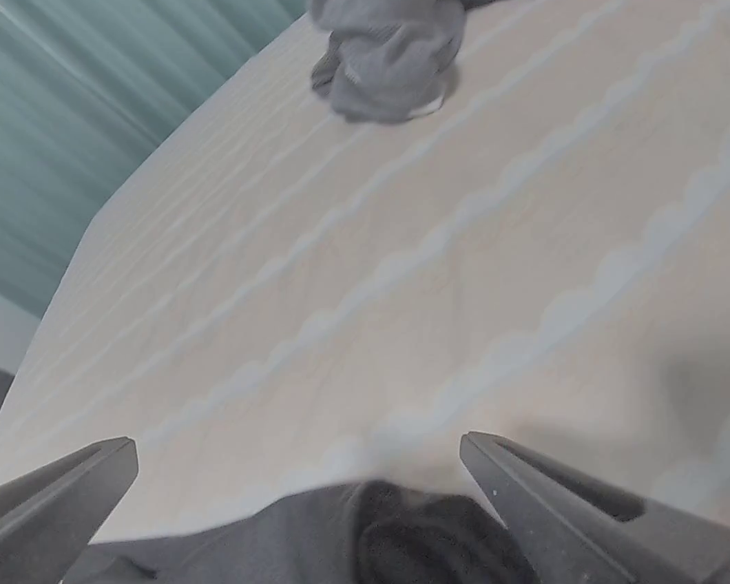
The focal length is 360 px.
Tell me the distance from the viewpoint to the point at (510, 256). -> 16 cm
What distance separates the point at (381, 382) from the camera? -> 16 cm
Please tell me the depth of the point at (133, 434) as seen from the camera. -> 24 cm
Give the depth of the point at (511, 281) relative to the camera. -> 16 cm
